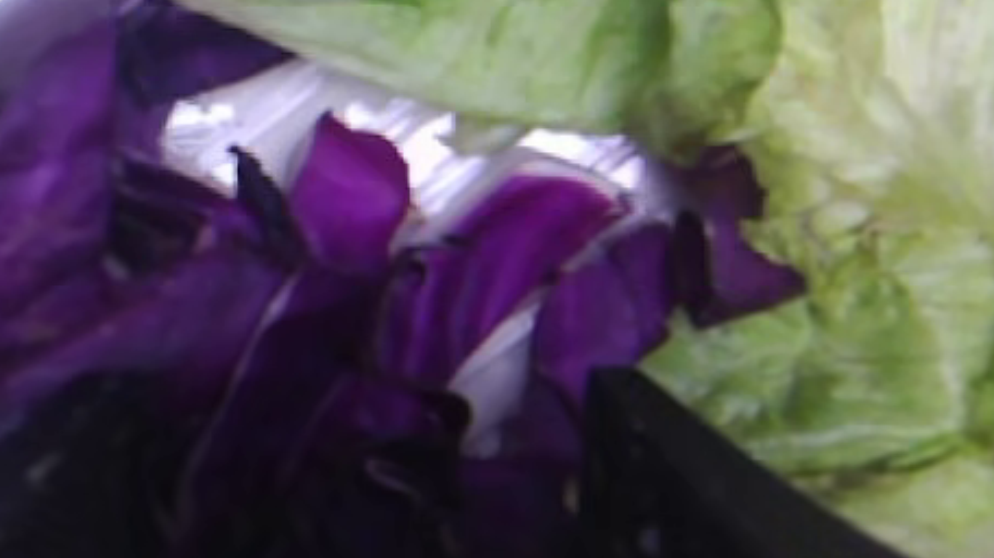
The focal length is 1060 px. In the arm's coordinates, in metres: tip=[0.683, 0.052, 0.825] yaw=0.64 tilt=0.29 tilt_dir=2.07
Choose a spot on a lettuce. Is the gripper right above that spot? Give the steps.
Lettuce: pixel (742, 55)
Spot straight below the gripper: (358, 430)
Offset right in the picture ≈ 0.040 m
Offset up in the picture ≈ 0.044 m
Picture right, in the arm's axes = (cos(yaw), sin(yaw)) = (cos(0.64), sin(0.64)) = (0.802, 0.597)
Picture up, in the arm's axes = (-sin(yaw), cos(yaw)) = (-0.597, 0.802)
Move = offset right · picture right + offset up · picture up = 0.040 · (0.802, 0.597) + 0.044 · (-0.597, 0.802) = (0.006, 0.059) m
Target = tip + move = (0.683, 0.052) + (0.006, 0.059) = (0.689, 0.111) m
Distance to move = √(0.006² + 0.059²) = 0.059 m
Lined up (within 0.02 m)? 0.059 ≥ 0.02, so no
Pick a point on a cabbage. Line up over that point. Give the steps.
Cabbage: pixel (286, 382)
Spot straight below the gripper: (358, 430)
Offset right in the picture ≈ -0.009 m
Offset up in the picture ≈ 0.005 m
Picture right, in the arm's axes = (cos(yaw), sin(yaw)) = (cos(0.64), sin(0.64)) = (0.802, 0.597)
Picture up, in the arm's axes = (-sin(yaw), cos(yaw)) = (-0.597, 0.802)
Move = offset right · picture right + offset up · picture up = -0.009 · (0.802, 0.597) + 0.005 · (-0.597, 0.802) = (-0.010, -0.001) m
Target = tip + move = (0.683, 0.052) + (-0.010, -0.001) = (0.673, 0.051) m
Distance to move = √((-0.010)² + (-0.001)²) = 0.010 m
Lined up already (within 0.02 m)? 0.010 < 0.02, so yes
